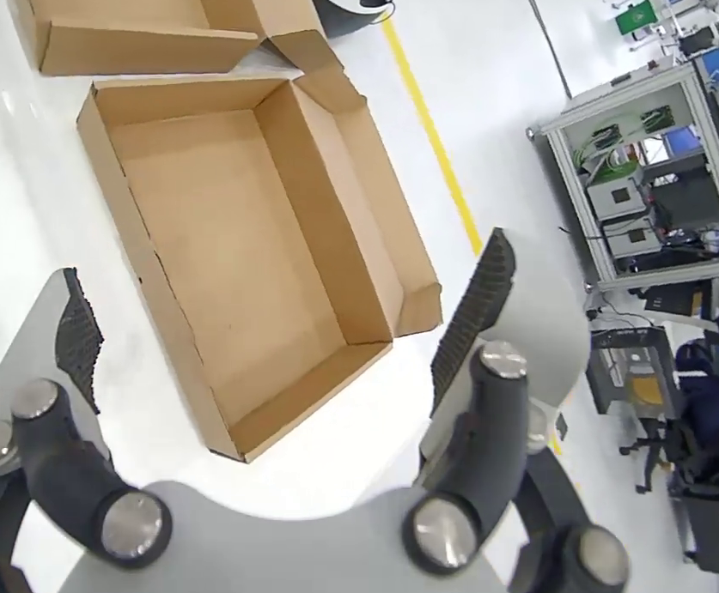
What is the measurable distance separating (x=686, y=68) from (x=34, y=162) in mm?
2986

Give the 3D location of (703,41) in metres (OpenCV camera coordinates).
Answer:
(3.642, -2.652, 4.333)

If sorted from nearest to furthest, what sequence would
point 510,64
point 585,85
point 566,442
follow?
point 566,442 < point 510,64 < point 585,85

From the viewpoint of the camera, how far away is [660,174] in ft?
9.183

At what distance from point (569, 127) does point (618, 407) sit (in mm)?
1923

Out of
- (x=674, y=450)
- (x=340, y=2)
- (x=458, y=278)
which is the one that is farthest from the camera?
(x=674, y=450)

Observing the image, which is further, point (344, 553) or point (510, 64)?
point (510, 64)

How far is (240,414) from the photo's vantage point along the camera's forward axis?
0.397 metres

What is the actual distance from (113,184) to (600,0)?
5891 millimetres

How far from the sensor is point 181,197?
0.380 metres

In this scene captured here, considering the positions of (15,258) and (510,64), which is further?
(510,64)

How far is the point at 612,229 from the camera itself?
2.843 m

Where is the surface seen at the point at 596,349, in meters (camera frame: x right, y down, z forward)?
(1.426, 0.331, 2.771)

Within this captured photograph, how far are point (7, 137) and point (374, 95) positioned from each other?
171.9 centimetres

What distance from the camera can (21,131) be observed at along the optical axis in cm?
28.5

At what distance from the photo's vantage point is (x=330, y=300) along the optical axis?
49.9cm

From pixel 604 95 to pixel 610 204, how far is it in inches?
26.60

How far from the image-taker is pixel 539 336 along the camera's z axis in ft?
0.318

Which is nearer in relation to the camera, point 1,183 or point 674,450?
point 1,183

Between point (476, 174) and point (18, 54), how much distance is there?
2205 mm

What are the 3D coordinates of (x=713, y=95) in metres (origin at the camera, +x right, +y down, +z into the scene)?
(1.971, -1.104, 2.346)

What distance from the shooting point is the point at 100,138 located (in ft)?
0.931

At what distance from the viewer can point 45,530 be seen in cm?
28.3
